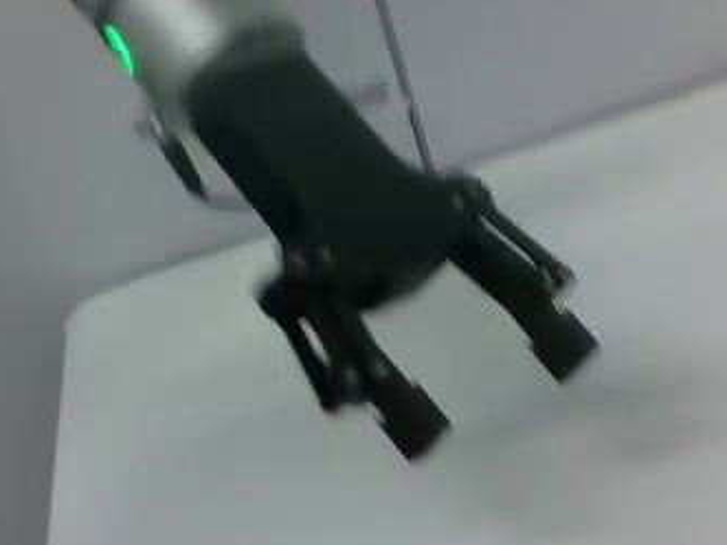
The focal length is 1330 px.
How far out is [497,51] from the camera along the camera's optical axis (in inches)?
30.54

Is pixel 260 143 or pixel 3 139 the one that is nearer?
pixel 260 143

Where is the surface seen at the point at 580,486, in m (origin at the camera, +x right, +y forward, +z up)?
(0.085, 0.527, -0.084)

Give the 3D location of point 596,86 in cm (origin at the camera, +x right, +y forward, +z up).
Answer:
(13.7, 79.8, 10.9)

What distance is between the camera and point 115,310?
773 millimetres

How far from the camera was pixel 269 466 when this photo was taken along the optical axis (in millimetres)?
598

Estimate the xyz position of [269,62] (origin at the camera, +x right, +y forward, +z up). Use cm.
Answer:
(-3.1, 44.3, 7.0)

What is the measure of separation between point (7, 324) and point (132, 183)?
0.410 ft

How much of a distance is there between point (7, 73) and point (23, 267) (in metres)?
0.12

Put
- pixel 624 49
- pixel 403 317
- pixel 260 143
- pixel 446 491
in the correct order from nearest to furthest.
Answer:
pixel 260 143 < pixel 446 491 < pixel 403 317 < pixel 624 49

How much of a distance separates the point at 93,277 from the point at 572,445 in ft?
1.21

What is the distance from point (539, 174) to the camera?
759 mm

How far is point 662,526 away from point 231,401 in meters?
0.24

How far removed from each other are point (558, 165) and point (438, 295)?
12.8cm

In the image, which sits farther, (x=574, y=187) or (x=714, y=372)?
(x=574, y=187)

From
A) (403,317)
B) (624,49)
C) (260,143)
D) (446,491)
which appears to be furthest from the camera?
(624,49)

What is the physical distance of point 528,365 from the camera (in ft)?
1.99

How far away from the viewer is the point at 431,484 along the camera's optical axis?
21.79 inches

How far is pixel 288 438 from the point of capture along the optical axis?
2.007 ft

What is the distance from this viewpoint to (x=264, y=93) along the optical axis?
43.6 centimetres

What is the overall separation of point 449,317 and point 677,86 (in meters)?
0.24

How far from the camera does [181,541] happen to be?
571mm

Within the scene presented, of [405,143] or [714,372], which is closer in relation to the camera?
[714,372]
